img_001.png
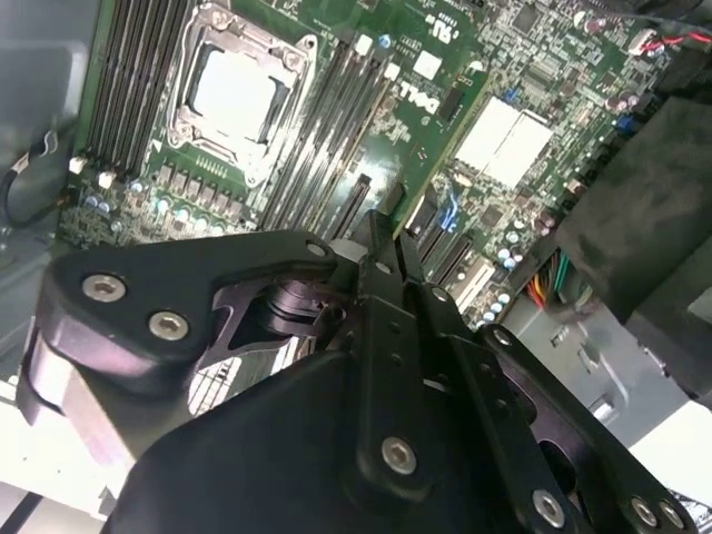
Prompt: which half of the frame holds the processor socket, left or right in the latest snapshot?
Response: left

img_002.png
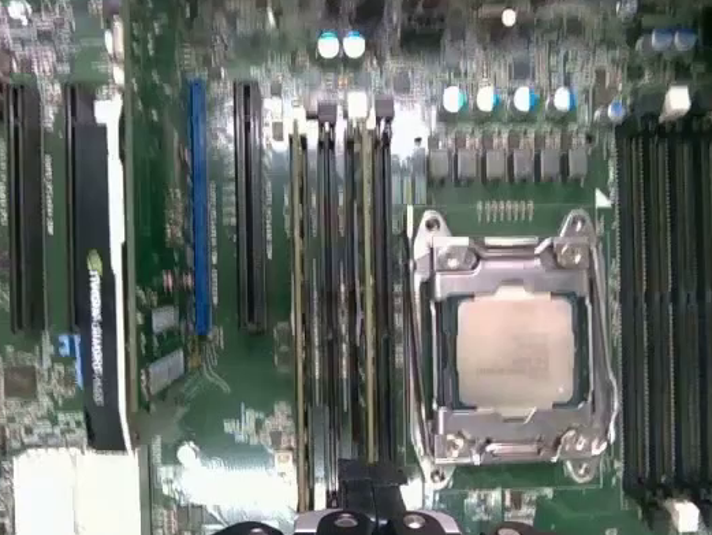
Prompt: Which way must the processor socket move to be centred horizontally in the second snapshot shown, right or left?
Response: left

